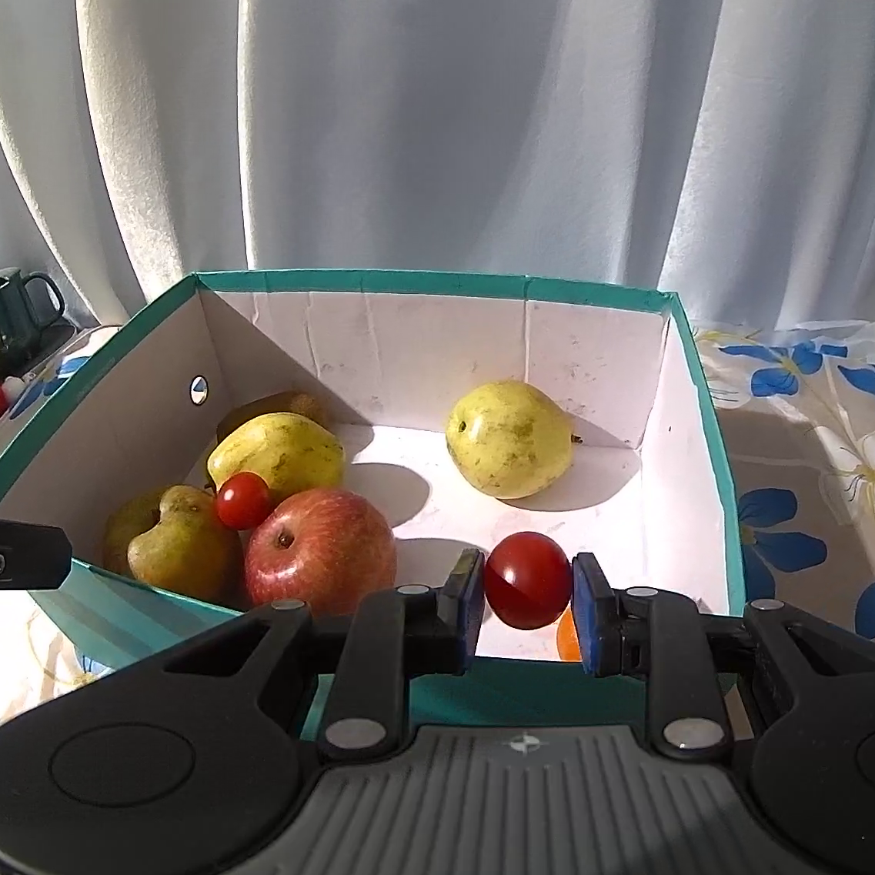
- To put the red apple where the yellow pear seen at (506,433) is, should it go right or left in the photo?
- Right.
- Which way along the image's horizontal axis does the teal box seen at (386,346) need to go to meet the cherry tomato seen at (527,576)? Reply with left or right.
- Right.
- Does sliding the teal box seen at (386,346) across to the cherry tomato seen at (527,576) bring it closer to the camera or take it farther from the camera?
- Closer.
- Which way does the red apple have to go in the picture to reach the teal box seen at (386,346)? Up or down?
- Up.
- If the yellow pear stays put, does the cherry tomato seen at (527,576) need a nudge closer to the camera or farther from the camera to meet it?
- Farther.
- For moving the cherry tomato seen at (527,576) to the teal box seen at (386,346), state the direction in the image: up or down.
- Up.
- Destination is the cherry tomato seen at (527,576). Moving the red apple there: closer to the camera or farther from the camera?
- Closer.
